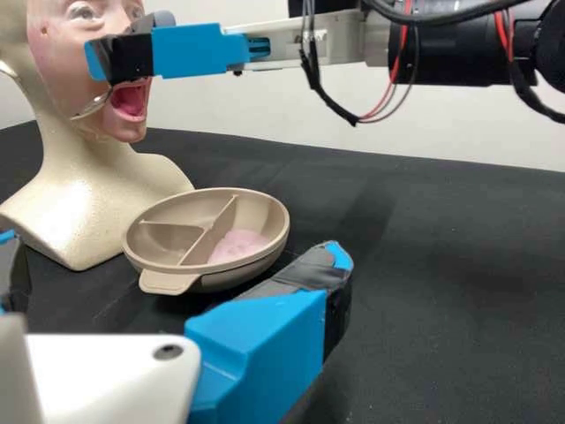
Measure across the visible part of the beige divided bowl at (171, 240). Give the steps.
True size ≈ 15.4 cm
Edge pixels: (123, 249), (288, 231)
Size in pixels = √((288 − 123)² + (249 − 231)²) = 166 px
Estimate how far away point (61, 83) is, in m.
0.360
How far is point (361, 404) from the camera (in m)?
0.271
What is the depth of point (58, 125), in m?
0.423
